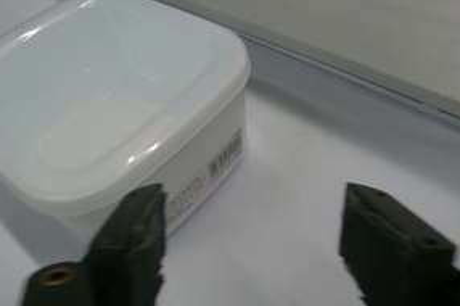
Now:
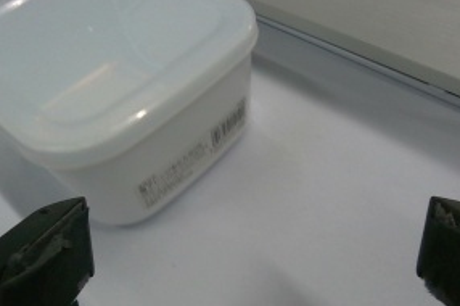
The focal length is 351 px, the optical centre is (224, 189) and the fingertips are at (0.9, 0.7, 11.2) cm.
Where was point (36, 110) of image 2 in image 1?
[37, 156]
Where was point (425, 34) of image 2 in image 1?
[416, 52]
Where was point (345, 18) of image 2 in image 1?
[337, 38]
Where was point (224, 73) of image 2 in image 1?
[219, 111]
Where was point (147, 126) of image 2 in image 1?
[148, 167]
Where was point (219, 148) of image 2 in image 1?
[217, 178]
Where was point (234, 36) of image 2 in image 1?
[227, 72]
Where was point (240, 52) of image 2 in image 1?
[234, 88]
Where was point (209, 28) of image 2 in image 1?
[204, 64]
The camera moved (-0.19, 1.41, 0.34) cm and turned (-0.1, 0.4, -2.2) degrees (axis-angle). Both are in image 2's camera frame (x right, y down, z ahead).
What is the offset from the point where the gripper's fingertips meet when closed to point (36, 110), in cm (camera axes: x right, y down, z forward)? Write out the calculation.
Match in image 1: (37, 156)
Lens distortion: small
Corrected for the turn = (37, 156) rotated by (0.1, -0.4, 2.2) degrees = (35, 148)
Shift in y = 148 − 110 = 38 px
Pixels from centre = 148 − 189 = -41 px
Depth = (focal length × move down − pixels from centre × move ahead) ÷ shift = (351 × 1.41 − (-41) × 0.34) ÷ 38 = (494.91 − (-13.94)) ÷ 38 = 508.85 ÷ 38 = 13.4 cm
Right of the camera = (x − centre x) × depth ÷ focal length = (36 − 224) × 13.4 ÷ 351 = -7.2 cm
Down from the camera = (y − centre y) × depth ÷ focal length = (110 − 189) × 13.4 ÷ 351 = -3.0 cm
From the fingertips = (right, down, depth) − fingertips = (-7.2, -3.0, 13.4) − (0.9, 0.7, 11.2) = (-8.1, -3.7, 2.2) cm
Between the fingers? no
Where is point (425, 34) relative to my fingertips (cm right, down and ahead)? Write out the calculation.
Match in image 1: (416, 52)
Lens distortion: small
Corrected for the turn = (416, 52) rotated by (0.1, -0.4, 2.2) degrees = (418, 59)
Shift in y = 59 − 34 = 25 px
Pixels from centre = 59 − 189 = -130 px
Depth = (focal length × move down − pixels from centre × move ahead) ÷ shift = (351 × 1.41 − (-130) × 0.34) ÷ 25 = (494.91 − (-44.2)) ÷ 25 = 539.11 ÷ 25 = 21.6 cm
Right of the camera = (x − centre x) × depth ÷ focal length = (425 − 224) × 21.6 ÷ 351 = 12.4 cm
Down from the camera = (y − centre y) × depth ÷ focal length = (34 − 189) × 21.6 ÷ 351 = -9.5 cm
From the fingertips = (right, down, depth) − fingertips = (12.4, -9.5, 21.6) − (0.9, 0.7, 11.2) = (11.5, -10.2, 10.4) cm
Between the fingers? no
